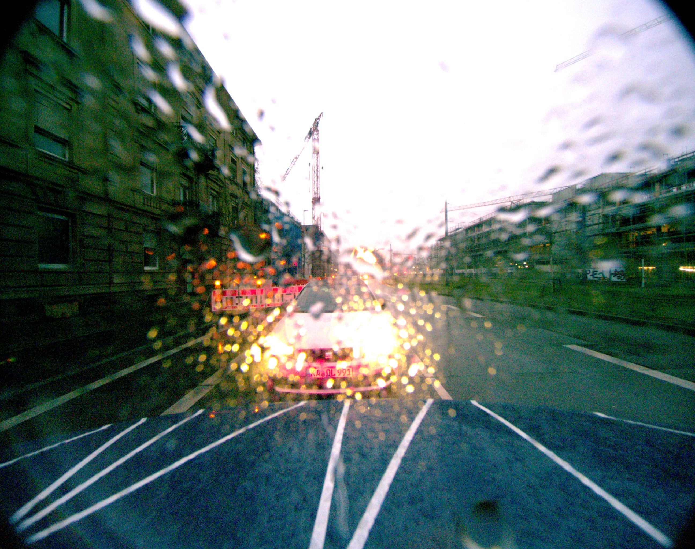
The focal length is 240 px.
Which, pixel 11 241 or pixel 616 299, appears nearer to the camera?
pixel 11 241

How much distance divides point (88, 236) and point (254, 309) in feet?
20.6

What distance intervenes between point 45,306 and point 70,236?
245 cm

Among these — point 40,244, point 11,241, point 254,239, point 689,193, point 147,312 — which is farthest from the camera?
point 689,193

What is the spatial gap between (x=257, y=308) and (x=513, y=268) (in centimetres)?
6588

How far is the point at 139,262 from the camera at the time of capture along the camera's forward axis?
425 inches

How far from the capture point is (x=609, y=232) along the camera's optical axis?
4230 centimetres

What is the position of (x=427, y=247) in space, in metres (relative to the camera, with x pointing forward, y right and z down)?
(32.65, 10.56, -3.92)

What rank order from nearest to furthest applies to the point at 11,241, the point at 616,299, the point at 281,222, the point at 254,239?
1. the point at 11,241
2. the point at 616,299
3. the point at 254,239
4. the point at 281,222

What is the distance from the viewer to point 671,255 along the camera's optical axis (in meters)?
36.9

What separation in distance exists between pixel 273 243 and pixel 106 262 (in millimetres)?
15359

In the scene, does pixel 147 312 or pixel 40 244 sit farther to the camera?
pixel 147 312

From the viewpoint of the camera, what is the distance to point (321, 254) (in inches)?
1414

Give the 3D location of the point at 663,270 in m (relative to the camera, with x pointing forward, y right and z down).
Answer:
(36.91, 47.52, -1.08)

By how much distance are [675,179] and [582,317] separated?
180ft

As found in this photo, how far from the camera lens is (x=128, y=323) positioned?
8.15m

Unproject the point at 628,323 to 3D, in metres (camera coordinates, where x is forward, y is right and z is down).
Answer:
(6.37, 7.28, 1.21)

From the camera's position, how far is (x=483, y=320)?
7.86 metres

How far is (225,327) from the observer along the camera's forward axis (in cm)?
1028

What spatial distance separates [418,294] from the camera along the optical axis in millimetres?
17053

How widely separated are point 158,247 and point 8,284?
563 centimetres

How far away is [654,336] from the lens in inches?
221

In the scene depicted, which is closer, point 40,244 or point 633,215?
point 40,244
